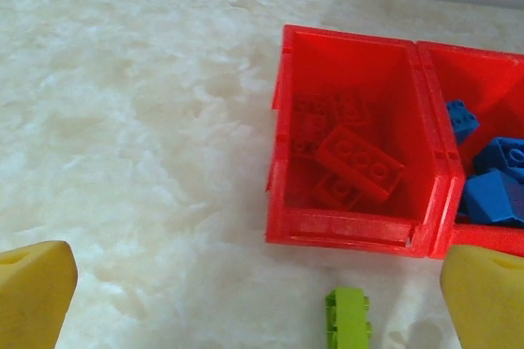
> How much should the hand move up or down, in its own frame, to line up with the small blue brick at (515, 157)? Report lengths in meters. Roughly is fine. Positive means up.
-0.09
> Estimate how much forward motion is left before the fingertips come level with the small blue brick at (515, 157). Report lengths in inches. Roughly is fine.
8
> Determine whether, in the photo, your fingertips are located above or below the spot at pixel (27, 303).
above
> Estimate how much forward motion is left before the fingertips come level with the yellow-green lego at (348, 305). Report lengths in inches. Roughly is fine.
4
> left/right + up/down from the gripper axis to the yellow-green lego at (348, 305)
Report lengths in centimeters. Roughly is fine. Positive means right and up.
[6, -14]
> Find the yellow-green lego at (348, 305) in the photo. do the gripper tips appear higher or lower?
higher
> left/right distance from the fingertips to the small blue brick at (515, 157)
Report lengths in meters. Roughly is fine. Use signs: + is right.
0.22
